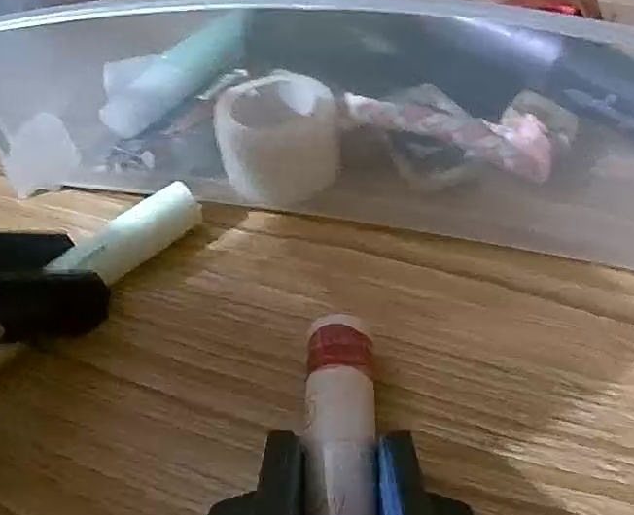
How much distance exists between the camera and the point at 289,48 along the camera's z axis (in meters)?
0.137

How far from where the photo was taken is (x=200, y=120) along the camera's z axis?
0.542 feet

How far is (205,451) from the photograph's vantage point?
5.32 inches

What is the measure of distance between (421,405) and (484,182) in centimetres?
5.9

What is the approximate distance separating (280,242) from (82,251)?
59 millimetres

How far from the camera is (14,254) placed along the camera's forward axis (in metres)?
0.159

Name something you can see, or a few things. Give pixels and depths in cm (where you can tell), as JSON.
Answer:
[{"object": "red-capped tube", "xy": [340, 417], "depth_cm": 12.0}, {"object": "clear bin", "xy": [537, 233]}]

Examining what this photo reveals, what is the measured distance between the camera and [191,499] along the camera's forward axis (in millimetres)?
127

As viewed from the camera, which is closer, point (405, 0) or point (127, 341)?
point (405, 0)

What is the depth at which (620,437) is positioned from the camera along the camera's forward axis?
0.123 metres

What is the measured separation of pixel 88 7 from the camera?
0.465ft

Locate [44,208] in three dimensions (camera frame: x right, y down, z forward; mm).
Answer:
(-102, -20, 209)

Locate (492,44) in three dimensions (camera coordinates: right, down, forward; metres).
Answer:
(0.037, -0.046, 0.119)

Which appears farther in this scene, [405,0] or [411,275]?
[411,275]

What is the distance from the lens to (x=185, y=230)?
0.184m

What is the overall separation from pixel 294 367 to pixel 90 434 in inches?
2.19

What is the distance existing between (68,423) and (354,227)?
0.100 metres

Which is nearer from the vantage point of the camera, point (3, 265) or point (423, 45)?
point (423, 45)
